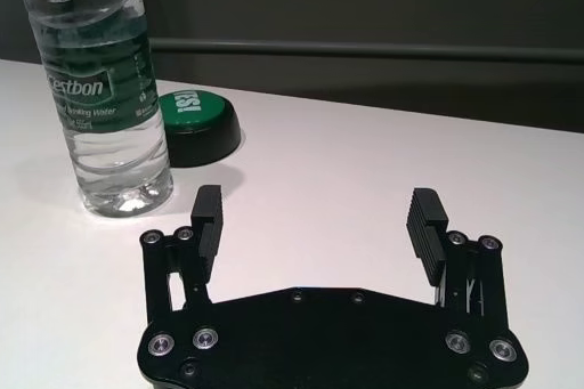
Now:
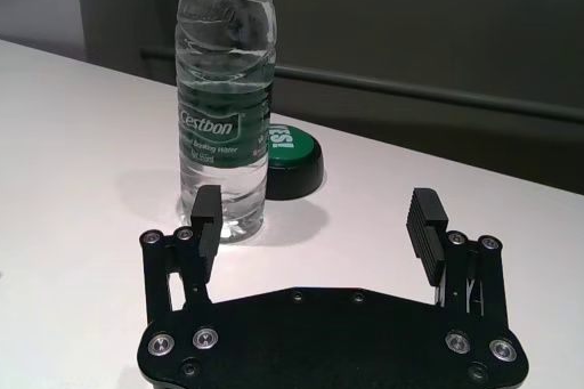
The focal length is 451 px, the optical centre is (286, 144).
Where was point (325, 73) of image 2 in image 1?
[257, 46]
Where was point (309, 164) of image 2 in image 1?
[221, 126]
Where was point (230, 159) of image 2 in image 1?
[110, 122]
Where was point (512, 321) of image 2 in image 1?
hidden
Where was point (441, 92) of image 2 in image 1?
[376, 51]
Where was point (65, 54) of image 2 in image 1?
out of view
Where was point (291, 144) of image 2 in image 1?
[198, 107]
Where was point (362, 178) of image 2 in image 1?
[282, 136]
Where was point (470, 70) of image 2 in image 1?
[407, 27]
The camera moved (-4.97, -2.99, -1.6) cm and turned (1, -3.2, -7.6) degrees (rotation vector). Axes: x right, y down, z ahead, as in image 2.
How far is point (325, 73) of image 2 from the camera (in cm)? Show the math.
In image 1: (257, 46)
Lens distortion: small
With the camera's turn undone = (257, 46) rotated by (-1, 3.2, 7.6) degrees = (295, 53)
Parallax in x = 295 − 325 = -30 px
Pixels from centre = 295 − 286 = 9 px
Depth = (focal length × move right − pixels from centre × move ahead) ÷ parallax = (451 × (-4.97) − 9 × (-1.6)) ÷ (-30) = (-2241.47 − (-14.4)) ÷ (-30) = -2227.07 ÷ (-30) = 74.2 cm
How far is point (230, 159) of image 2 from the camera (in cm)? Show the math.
In image 1: (110, 122)
Lens distortion: small
With the camera's turn undone = (110, 122) rotated by (-1, 3.2, 7.6) degrees = (142, 109)
Parallax in x = 142 − 230 = -88 px
Pixels from centre = 142 − 286 = -144 px
Depth = (focal length × move right − pixels from centre × move ahead) ÷ parallax = (451 × (-4.97) − (-144) × (-1.6)) ÷ (-88) = (-2241.47 − 230.4) ÷ (-88) = -2471.87 ÷ (-88) = 28.1 cm
